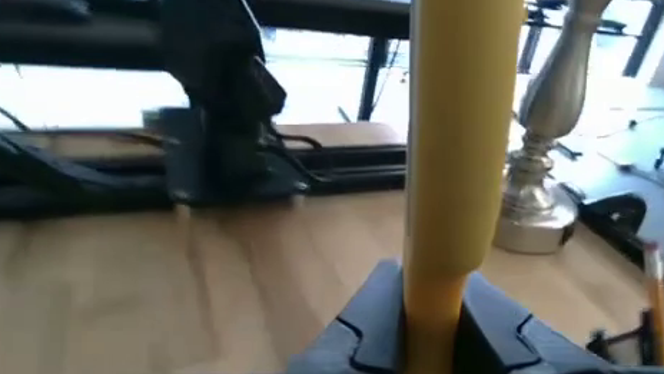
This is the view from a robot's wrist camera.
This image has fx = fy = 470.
What depth does the camera see point <5, 116> at?
About 537 mm
Which is further off, point <454, 33> or point <53, 308>?
Point <53, 308>
Work out whether point <610, 75> or point <113, 371> is the more distant one.
Point <610, 75>
how far away is point <454, 33> from point <113, 371>
About 304 mm
Would you say point <16, 290> sits under 200 mm away from the camera?
No
